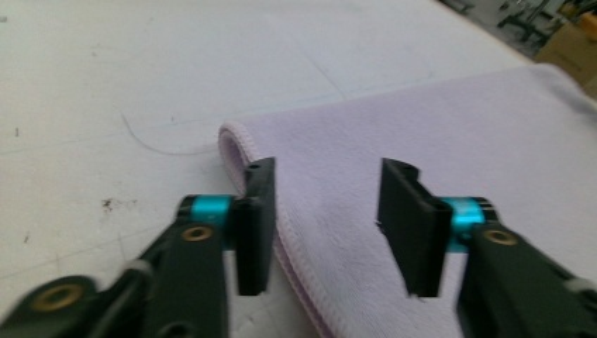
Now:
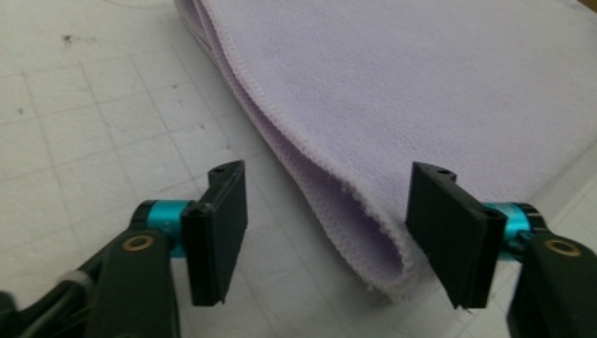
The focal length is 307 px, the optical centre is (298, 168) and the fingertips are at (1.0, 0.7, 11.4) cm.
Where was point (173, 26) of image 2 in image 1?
[217, 175]
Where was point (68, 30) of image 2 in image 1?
[109, 192]
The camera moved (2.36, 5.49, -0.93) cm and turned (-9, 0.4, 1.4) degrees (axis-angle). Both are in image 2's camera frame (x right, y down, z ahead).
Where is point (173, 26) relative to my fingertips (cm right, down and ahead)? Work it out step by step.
Match in image 1: (217, 175)
Lens distortion: small
Without the rotation = (217, 175) rotated by (9, -0.4, -1.4) degrees = (214, 129)
Shift in y = 129 - 26 = 103 px
Pixels from centre = 129 - 168 = -39 px
Depth = (focal length · move down - pixels from centre · move ahead) / shift = (307 · 5.49 - (-39) · (-0.93)) / 103 = (1685.43 - 36.27) / 103 = 1649.16 / 103 = 16.0 cm
Right of the camera = (x - centre x) · depth / focal length = (173 - 298) · 16.0 / 307 = -6.5 cm
Down from the camera = (y - centre y) · depth / focal length = (26 - 168) · 16.0 / 307 = -7.4 cm
From the fingertips = (right, down, depth) - fingertips = (-6.5, -7.4, 16.0) - (1.0, 0.7, 11.4) = (-7.5, -8.1, 4.6) cm
Between the fingers? no
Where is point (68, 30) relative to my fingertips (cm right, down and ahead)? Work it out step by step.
Match in image 1: (109, 192)
Lens distortion: small
Without the rotation = (109, 192) rotated by (9, -0.4, -1.4) degrees = (106, 148)
Shift in y = 148 - 30 = 118 px
Pixels from centre = 148 - 168 = -20 px
Depth = (focal length · move down - pixels from centre · move ahead) / shift = (307 · 5.49 - (-20) · (-0.93)) / 118 = (1685.43 - 18.6) / 118 = 1666.83 / 118 = 14.1 cm
Right of the camera ≈ -10.7 cm
Down from the camera ≈ -6.5 cm
From the fingertips = (right, down, depth) - fingertips = (-10.7, -6.5, 14.1) - (1.0, 0.7, 11.4) = (-11.7, -7.2, 2.7) cm
Between the fingers? no
